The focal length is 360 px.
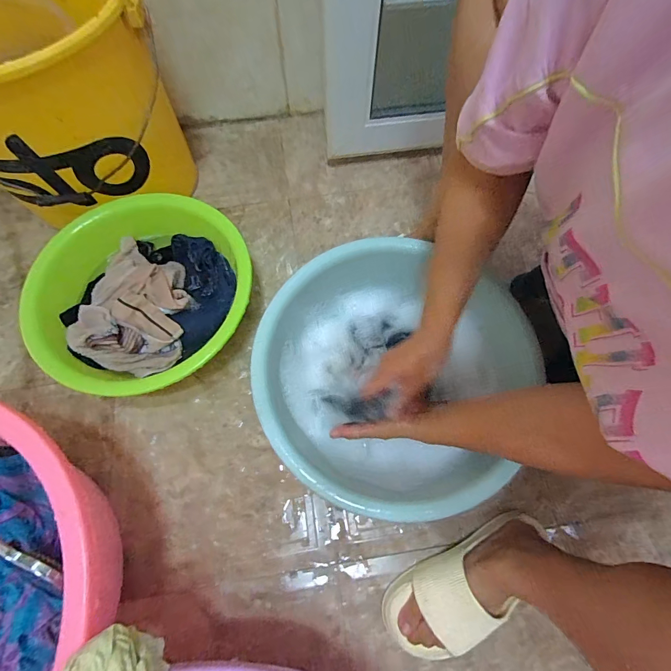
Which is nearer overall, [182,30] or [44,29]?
[44,29]

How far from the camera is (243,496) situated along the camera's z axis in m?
0.539

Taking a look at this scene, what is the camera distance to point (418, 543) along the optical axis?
523 mm

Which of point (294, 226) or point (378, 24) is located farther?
point (294, 226)

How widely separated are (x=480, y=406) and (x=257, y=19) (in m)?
0.720

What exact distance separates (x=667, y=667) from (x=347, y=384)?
407 millimetres

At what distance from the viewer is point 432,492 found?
1.479 feet

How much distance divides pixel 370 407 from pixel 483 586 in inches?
10.34

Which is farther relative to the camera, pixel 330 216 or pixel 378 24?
pixel 330 216

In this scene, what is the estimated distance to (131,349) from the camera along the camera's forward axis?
1.827 feet

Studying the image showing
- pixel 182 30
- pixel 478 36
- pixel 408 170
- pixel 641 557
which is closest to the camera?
pixel 478 36

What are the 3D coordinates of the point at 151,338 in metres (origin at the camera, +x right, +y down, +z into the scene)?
(-0.281, 0.004, 0.552)

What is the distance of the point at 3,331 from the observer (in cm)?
61.0

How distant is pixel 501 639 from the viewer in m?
0.482

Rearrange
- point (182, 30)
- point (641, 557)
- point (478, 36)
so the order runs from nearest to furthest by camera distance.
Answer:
point (478, 36) → point (641, 557) → point (182, 30)

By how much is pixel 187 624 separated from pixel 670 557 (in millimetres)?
663

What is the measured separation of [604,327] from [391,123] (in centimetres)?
56.2

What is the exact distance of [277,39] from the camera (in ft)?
2.154

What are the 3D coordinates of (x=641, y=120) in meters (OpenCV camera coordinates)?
(0.165, -0.115, 0.195)

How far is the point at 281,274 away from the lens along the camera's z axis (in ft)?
2.186

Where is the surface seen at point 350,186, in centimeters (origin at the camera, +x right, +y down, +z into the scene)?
(3.2, -30.5, 73.9)

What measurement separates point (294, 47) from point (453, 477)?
2.586 feet

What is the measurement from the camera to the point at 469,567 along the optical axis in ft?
1.516
